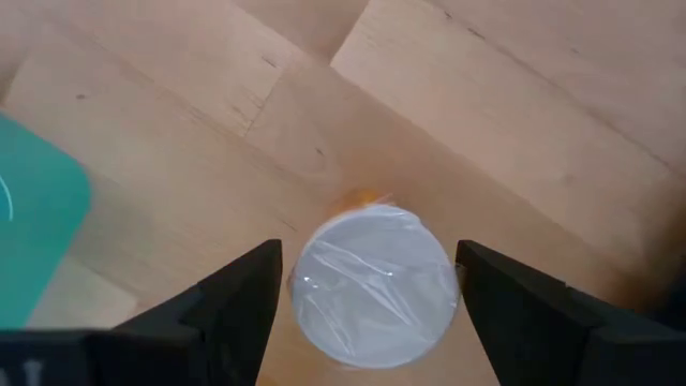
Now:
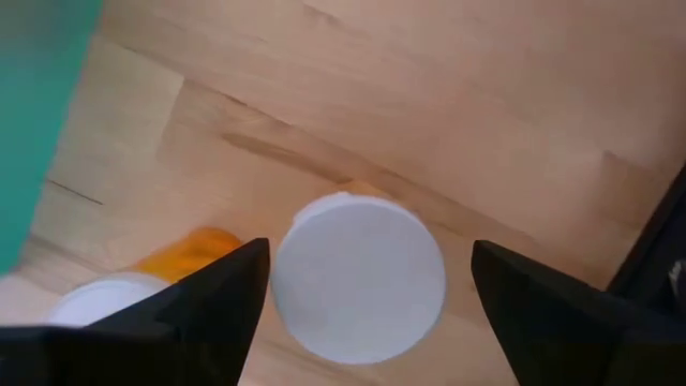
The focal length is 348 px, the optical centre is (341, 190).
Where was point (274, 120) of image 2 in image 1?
hidden
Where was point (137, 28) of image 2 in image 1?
[107, 257]
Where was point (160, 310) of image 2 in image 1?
on the gripper
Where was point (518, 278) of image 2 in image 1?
on the gripper
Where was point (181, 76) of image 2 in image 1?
[139, 300]
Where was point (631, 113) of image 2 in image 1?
out of view
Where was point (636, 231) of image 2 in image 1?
out of view
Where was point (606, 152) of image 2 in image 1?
out of view
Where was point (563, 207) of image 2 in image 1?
out of view
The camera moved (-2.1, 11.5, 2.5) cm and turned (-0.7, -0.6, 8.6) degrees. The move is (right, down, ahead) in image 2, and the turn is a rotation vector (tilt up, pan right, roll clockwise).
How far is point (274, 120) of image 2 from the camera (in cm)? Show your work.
Match in image 1: hidden, so can't triangulate
Estimated depth ≈ 14.8 cm
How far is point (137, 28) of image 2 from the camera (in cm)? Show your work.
Match in image 1: (107, 257)
Lens distortion: small
With the camera's turn undone = (107, 257) rotated by (0.7, 0.6, -8.6) degrees = (125, 286)
Parallax in y = 286 - 28 = 258 px
Pixels from centre = 286 - 190 = 96 px
Depth = (focal length · move down - pixels from centre · move ahead) / parallax = (348 · 11.5 - 96 · 2.5) / 258 = (4002 - 240) / 258 = 3762 / 258 = 14.6 cm
